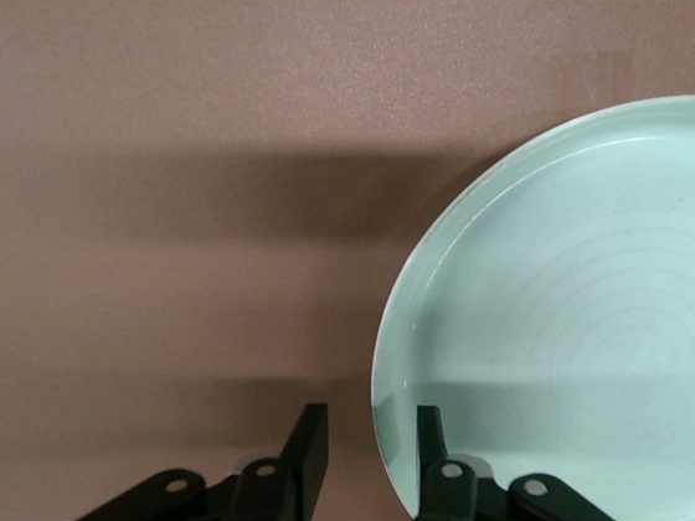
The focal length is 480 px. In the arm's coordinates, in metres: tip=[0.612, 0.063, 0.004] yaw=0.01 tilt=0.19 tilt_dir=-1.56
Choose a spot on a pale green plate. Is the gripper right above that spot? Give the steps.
Pale green plate: pixel (591, 311)
Going straight down, the gripper lands at: (370, 433)
Offset right in the picture: about 0.077 m
Offset up in the picture: about 0.037 m
Picture right, in the arm's axes = (cos(yaw), sin(yaw)) = (cos(0.01), sin(0.01)) = (1.000, 0.010)
Picture up, in the arm's axes = (-sin(yaw), cos(yaw)) = (-0.010, 1.000)
Move = offset right * picture right + offset up * picture up = 0.077 * (1.000, 0.010) + 0.037 * (-0.010, 1.000) = (0.077, 0.038) m
Goal = tip + move = (0.612, 0.063) + (0.077, 0.038) = (0.689, 0.101) m
Length of the move = sqrt(0.077^2 + 0.038^2) = 0.086 m
Lined up (within 0.02 m)? 0.086 >= 0.02, so no
